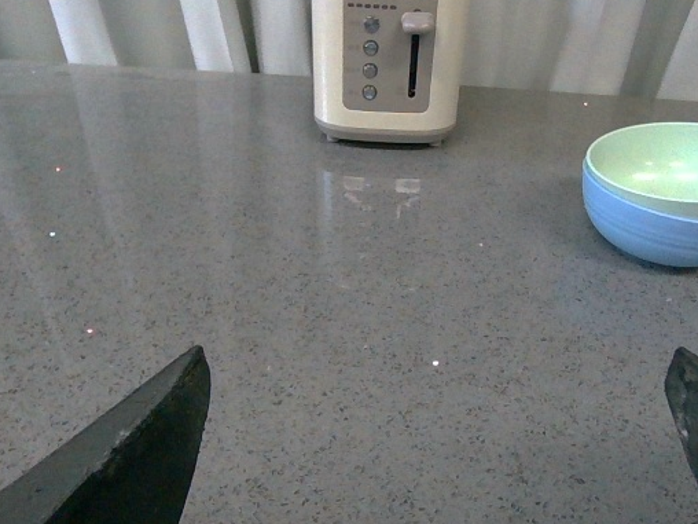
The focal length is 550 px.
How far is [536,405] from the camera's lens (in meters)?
0.28

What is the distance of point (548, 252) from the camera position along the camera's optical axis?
407mm

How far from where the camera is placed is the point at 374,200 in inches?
18.85

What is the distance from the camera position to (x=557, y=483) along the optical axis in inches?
9.69

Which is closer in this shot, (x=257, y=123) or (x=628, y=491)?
(x=628, y=491)

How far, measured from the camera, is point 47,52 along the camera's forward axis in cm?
83.4

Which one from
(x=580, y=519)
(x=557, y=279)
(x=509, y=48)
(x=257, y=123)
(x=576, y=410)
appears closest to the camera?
(x=580, y=519)

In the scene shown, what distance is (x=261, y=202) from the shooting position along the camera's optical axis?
47.2 cm

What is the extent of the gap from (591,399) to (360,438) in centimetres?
12.7

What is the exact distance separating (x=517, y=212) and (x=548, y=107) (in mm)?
321

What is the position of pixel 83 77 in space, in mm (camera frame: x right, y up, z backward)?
(-371, 258, -779)

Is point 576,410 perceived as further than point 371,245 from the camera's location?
No

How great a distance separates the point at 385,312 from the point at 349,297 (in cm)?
2.7

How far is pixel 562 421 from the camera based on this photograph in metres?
0.28

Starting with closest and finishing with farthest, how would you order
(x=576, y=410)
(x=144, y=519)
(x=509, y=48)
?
(x=144, y=519), (x=576, y=410), (x=509, y=48)

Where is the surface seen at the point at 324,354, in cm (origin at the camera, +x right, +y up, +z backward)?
(-1.3, -5.3, -31.8)

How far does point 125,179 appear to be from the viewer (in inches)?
19.97

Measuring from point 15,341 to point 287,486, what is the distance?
19.0cm

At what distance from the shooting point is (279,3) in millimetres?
731

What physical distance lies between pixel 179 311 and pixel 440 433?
17.8 cm

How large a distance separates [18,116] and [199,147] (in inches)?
9.48

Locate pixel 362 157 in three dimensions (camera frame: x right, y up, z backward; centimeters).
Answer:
(1.4, 10.6, -55.5)

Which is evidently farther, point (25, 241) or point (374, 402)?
point (25, 241)
